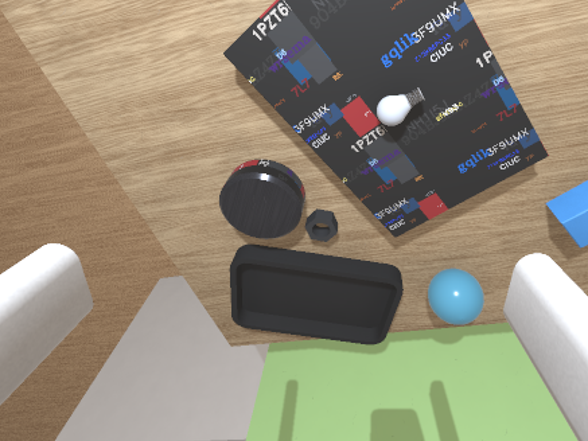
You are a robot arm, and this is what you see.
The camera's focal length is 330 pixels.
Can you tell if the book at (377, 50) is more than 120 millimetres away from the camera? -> Yes
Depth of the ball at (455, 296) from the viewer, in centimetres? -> 36.0 centimetres
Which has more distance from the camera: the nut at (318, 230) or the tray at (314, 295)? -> The tray
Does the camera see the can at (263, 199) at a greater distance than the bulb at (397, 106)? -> Yes
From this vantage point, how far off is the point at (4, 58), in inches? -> 51.6 inches
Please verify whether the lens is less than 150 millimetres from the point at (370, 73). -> No
